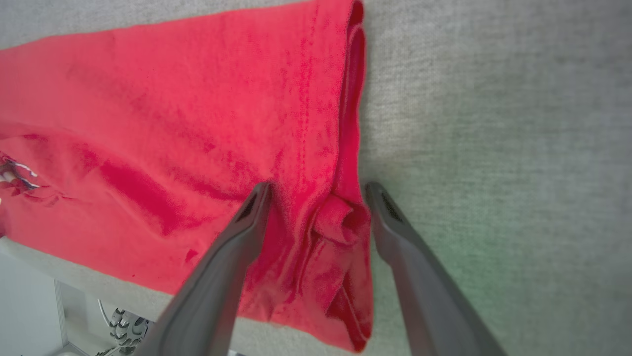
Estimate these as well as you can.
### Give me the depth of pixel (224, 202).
about 117 millimetres

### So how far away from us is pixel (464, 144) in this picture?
about 82 millimetres

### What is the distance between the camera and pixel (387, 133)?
about 90 millimetres

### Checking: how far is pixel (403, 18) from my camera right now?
about 82 millimetres

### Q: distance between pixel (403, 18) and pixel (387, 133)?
about 40 millimetres

